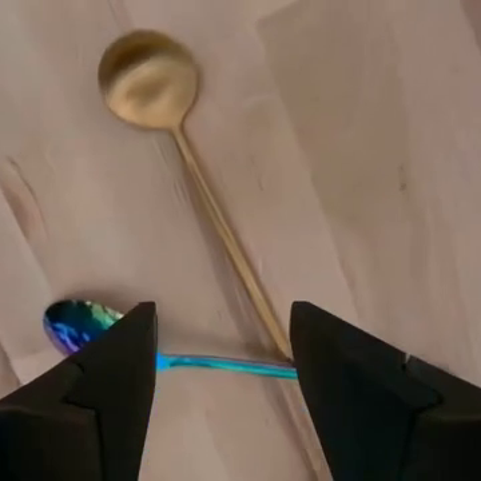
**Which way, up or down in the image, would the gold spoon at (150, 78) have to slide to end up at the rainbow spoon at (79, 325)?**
down

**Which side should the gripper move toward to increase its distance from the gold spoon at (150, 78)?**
right

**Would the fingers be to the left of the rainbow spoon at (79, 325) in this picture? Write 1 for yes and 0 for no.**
0

